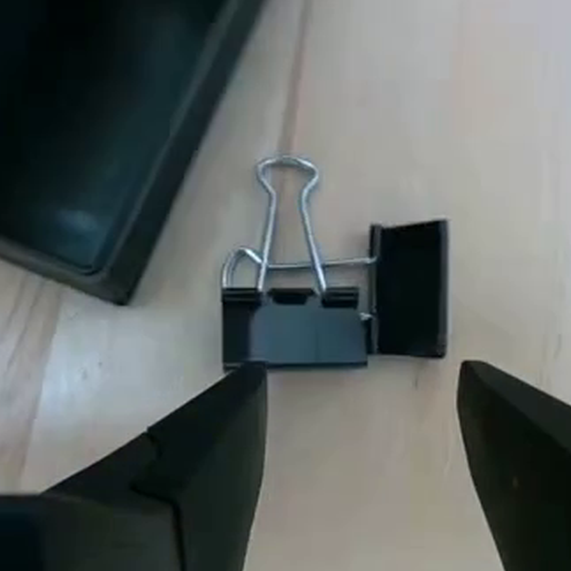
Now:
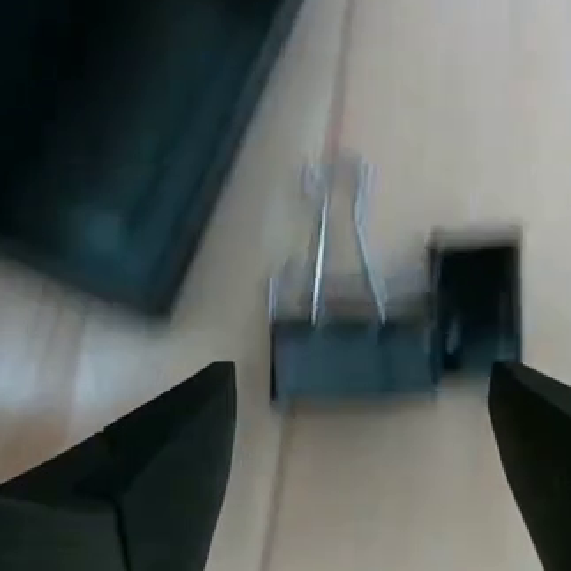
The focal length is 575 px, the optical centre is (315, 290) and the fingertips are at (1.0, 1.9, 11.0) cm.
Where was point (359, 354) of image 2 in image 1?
[301, 323]
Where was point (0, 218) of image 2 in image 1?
out of view
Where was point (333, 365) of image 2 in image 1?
[275, 336]
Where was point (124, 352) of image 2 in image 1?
[92, 339]
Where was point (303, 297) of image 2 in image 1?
[253, 276]
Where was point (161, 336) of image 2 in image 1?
[125, 322]
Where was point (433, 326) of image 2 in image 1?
[371, 295]
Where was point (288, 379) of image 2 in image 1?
[235, 351]
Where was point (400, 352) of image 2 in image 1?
[336, 322]
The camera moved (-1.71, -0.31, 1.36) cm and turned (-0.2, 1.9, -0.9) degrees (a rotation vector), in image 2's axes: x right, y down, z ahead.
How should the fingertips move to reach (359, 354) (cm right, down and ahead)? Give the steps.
Same point in image 1: (301, 323)
Lens distortion: small
Without the rotation = (301, 323) rotated by (0.2, -1.9, 0.9) degrees = (281, 321)
Parallax in x = 281 − 359 = -78 px
Pixels from centre = 281 − 315 = -34 px
Depth = (focal length × move right − pixels from centre × move ahead) ÷ parallax = (575 × (-1.71) − (-34) × 1.36) ÷ (-78) = (-983.25 − (-46.24)) ÷ (-78) = -937.01 ÷ (-78) = 12.0 cm
Right of the camera = (x − centre x) × depth ÷ focal length = (359 − 315) × 12.0 ÷ 575 = 0.9 cm
Down from the camera = (y − centre y) × depth ÷ focal length = (354 − 290) × 12.0 ÷ 575 = 1.3 cm
From the fingertips = (right, down, depth) − fingertips = (0.9, 1.3, 12.0) − (1.0, 1.9, 11.0) = (-0.1, -0.6, 1.0) cm
Between the fingers? maybe
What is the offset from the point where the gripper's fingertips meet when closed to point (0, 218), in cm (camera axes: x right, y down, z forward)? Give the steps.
Same point in image 1: out of view, so can't triangulate
Estimated depth ≈ 11.5 cm
Right of the camera = (x − centre x) × depth ÷ focal length = (0 − 315) × 11.5 ÷ 575 = -6.3 cm
Down from the camera = (y − centre y) × depth ÷ focal length = (218 − 290) × 11.5 ÷ 575 = -1.4 cm
From the fingertips = (right, down, depth) − fingertips = (-6.3, -1.4, 11.5) − (1.0, 1.9, 11.0) = (-7.3, -3.3, 0.5) cm
Between the fingers? no
